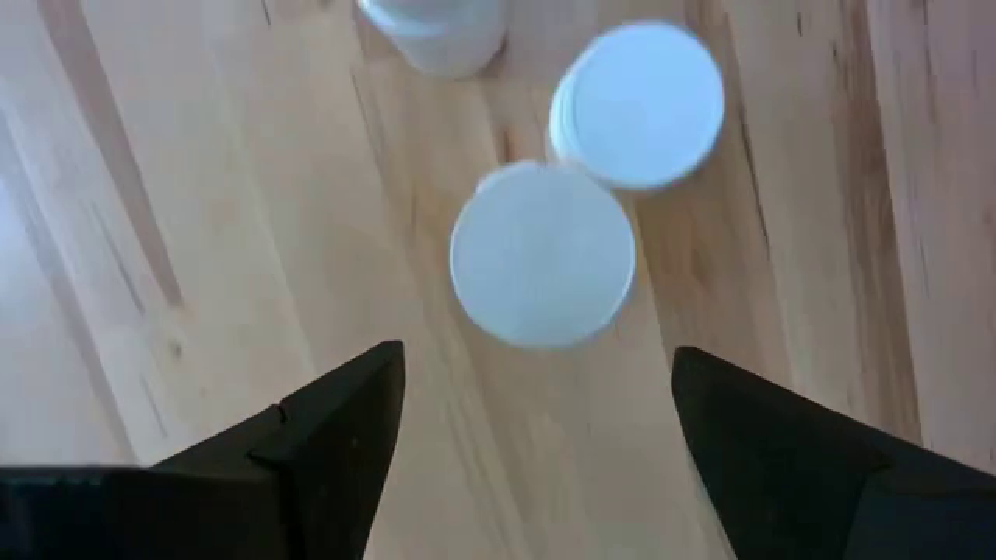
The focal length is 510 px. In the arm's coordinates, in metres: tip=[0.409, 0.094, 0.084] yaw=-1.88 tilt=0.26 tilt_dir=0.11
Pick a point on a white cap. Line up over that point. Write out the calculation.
White cap: pixel (542, 254)
Going straight down, the gripper lands at: (549, 355)
Offset right in the image: about -0.002 m
Offset up in the image: about 0.025 m
Image right, in the arm's axes = (cos(yaw), sin(yaw)) = (cos(-1.88), sin(-1.88)) = (-0.304, -0.953)
Image up, in the arm's axes = (-sin(yaw), cos(yaw)) = (0.953, -0.304)
Move = offset right * image right + offset up * image up = -0.002 * (-0.304, -0.953) + 0.025 * (0.953, -0.304) = (0.024, -0.006) m
Goal = tip + move = (0.409, 0.094) + (0.024, -0.006) = (0.433, 0.088) m
Distance to move = sqrt(0.024^2 + (-0.006)^2) = 0.025 m
Lined up before the move (within 0.02 m)? 0.025 >= 0.02, so no
